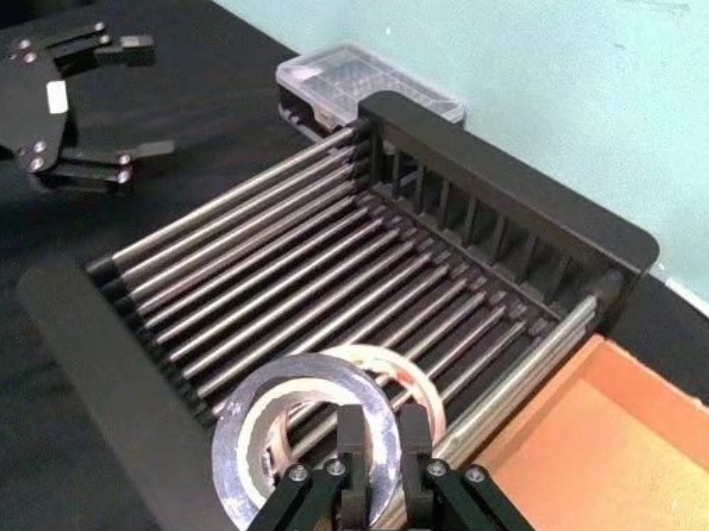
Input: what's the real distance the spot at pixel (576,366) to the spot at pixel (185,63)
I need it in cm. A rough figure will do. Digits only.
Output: 52
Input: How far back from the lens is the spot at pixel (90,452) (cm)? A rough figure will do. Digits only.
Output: 31
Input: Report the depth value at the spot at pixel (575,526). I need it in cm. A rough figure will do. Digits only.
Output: 28
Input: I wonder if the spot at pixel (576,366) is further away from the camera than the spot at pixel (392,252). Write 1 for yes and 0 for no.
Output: 0
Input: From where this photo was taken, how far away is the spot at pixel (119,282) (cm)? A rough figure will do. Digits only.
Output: 31
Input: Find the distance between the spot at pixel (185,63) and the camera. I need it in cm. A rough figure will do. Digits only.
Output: 61
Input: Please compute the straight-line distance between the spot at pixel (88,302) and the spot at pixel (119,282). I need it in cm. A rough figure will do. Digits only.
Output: 4
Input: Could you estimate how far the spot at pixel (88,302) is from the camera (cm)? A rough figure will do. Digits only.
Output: 27
